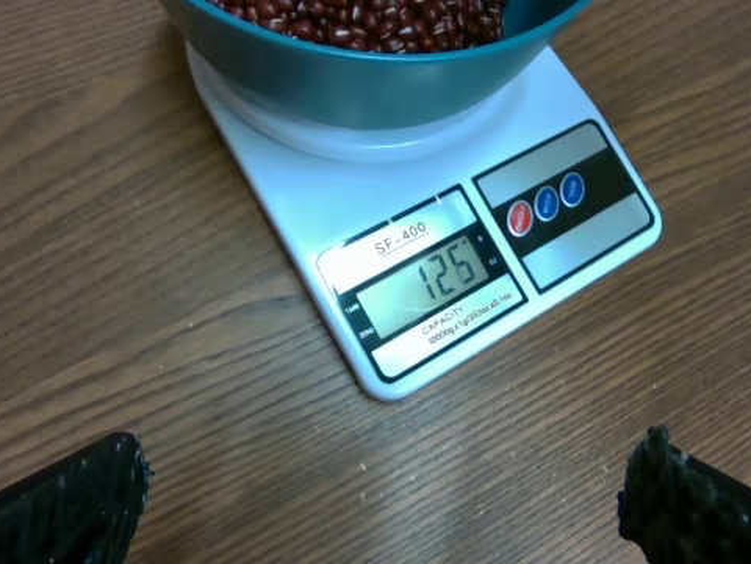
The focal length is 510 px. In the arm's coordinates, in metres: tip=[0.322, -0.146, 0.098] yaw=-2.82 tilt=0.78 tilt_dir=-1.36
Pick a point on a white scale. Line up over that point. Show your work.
White scale: at (449, 220)
Spot straight below the gripper: (361, 456)
Offset right in the image ≈ 0.032 m
Offset up in the image ≈ 0.092 m
Image right, in the arm's axes = (cos(yaw), sin(yaw)) = (cos(-2.82), sin(-2.82)) = (-0.949, -0.316)
Image up, in the arm's axes = (-sin(yaw), cos(yaw)) = (0.316, -0.949)
Move = offset right * image right + offset up * image up = 0.032 * (-0.949, -0.316) + 0.092 * (0.316, -0.949) = (-0.001, -0.097) m
New position = tip + move = (0.322, -0.146) + (-0.001, -0.097) = (0.321, -0.243) m
Length of the move = sqrt((-0.001)^2 + (-0.097)^2) = 0.097 m
Lined up to begin with (within 0.02 m)? 0.097 >= 0.02, so no
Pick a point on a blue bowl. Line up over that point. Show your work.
Blue bowl: at (349, 88)
Spot straight below the gripper: (361, 456)
Offset right in the image ≈ -0.011 m
Offset up in the image ≈ 0.099 m
Image right, in the arm's axes = (cos(yaw), sin(yaw)) = (cos(-2.82), sin(-2.82)) = (-0.949, -0.316)
Image up, in the arm's axes = (-sin(yaw), cos(yaw)) = (0.316, -0.949)
Move = offset right * image right + offset up * image up = -0.011 * (-0.949, -0.316) + 0.099 * (0.316, -0.949) = (0.042, -0.090) m
New position = tip + move = (0.322, -0.146) + (0.042, -0.090) = (0.364, -0.236) m
Length of the move = sqrt(0.042^2 + (-0.090)^2) = 0.099 m
Lined up to begin with (within 0.02 m)? 0.099 >= 0.02, so no
